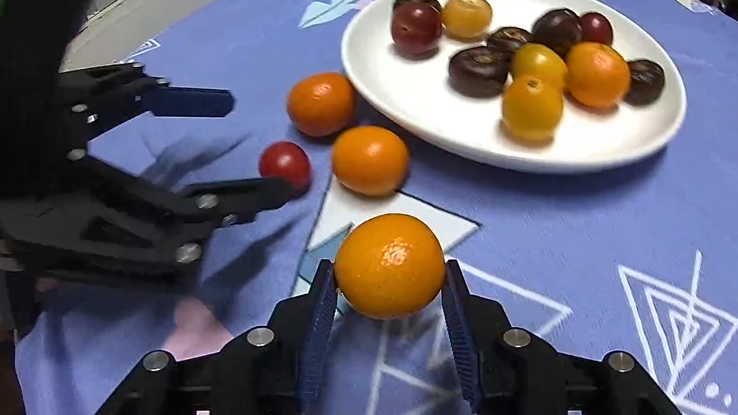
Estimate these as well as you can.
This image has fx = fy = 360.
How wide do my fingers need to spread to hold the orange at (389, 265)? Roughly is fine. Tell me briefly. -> Roughly 0.03 metres.
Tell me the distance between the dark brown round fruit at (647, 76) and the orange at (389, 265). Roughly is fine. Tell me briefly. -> roughly 0.22 metres
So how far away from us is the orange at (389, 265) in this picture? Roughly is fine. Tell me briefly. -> Somewhere near 0.10 metres.
